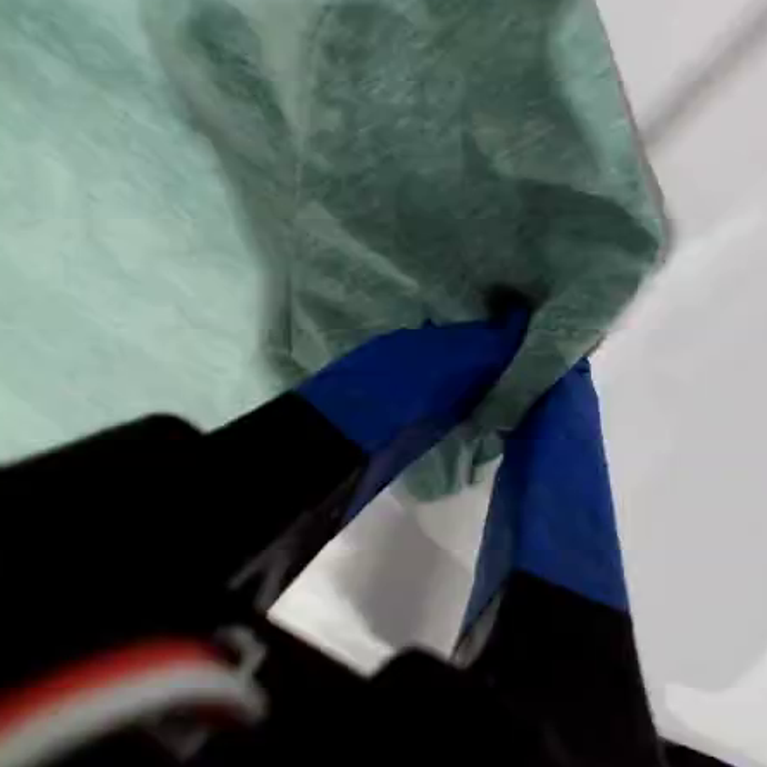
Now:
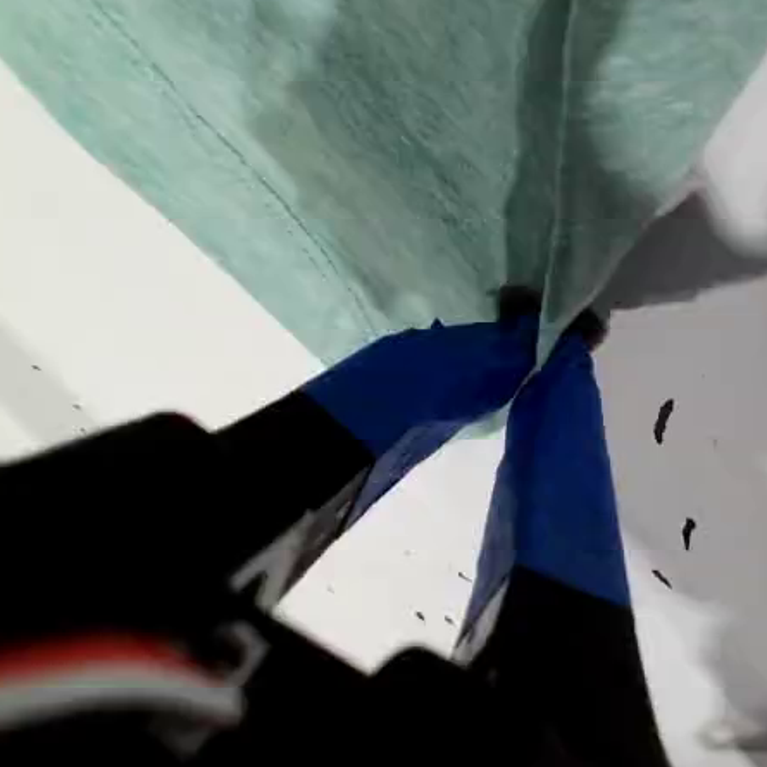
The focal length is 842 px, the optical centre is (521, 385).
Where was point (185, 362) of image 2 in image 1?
out of view
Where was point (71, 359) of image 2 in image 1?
out of view
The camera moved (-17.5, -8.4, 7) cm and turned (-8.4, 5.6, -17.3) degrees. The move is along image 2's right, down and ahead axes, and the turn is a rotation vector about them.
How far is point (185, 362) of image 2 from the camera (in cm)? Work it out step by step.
Match in image 1: out of view, so can't triangulate
Depth: about 20.4 cm
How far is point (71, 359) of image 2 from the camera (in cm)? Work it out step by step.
Match in image 1: out of view, so can't triangulate
Depth: about 21.8 cm
